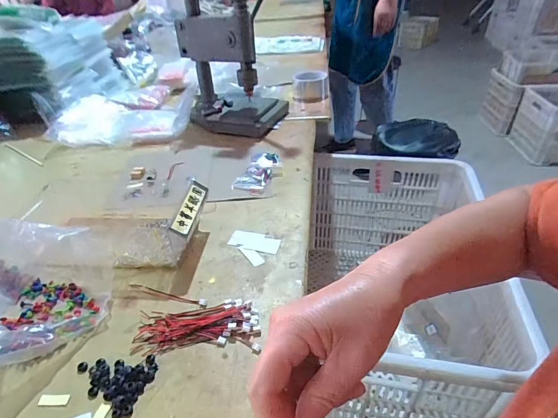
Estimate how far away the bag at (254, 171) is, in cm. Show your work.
Edge pixels: (275, 153), (244, 191)
True size ≈ 9.0 cm
Size in pixels = sqrt((275 - 244)^2 + (191 - 153)^2) = 49 px
Focal length ≈ 360 px
Distance = focal length * true size / size in pixels = 360 * 9.0 / 49 = 66.1 cm
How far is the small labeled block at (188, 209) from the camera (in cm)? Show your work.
Edge pixels: (202, 184), (178, 234)
True size ≈ 7.4 cm
Size in pixels = sqrt((202 - 178)^2 + (234 - 184)^2) = 55 px
Distance = focal length * true size / size in pixels = 360 * 7.4 / 55 = 48.4 cm
